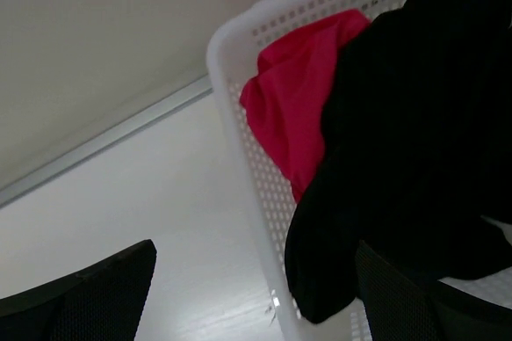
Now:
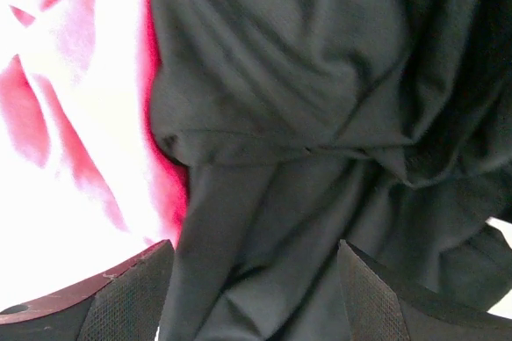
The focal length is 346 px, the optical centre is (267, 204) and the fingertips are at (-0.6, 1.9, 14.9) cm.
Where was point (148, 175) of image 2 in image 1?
[311, 141]
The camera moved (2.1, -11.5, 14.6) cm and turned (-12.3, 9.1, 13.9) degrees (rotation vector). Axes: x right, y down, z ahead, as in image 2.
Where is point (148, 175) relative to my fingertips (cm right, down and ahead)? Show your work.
Same point in image 1: (311, 141)
Lens distortion: small
Without the rotation = (311, 141) rotated by (12.3, -9.1, -13.9) degrees = (230, 58)
Disparity in y = 58 − 175 = -117 px
Pixels from centre = 58 − 204 = -146 px
Depth = (focal length × move down − pixels from centre × move ahead) / disparity = (346 × (-11.5) − (-146) × 14.6) / (-117) = (-3979 − (-2131.6)) / (-117) = -1847.4 / (-117) = 15.8 cm
Right of the camera = (x − centre x) × depth / focal length = (148 − 267) × 15.8 / 346 = -5.4 cm
Down from the camera = (y − centre y) × depth / focal length = (175 − 204) × 15.8 / 346 = -1.3 cm
Offset = (right, down, depth) − fingertips = (-5.4, -1.3, 15.8) − (-0.6, 1.9, 14.9) = (-4.8, -3.2, 0.9) cm
Between the fingers? no
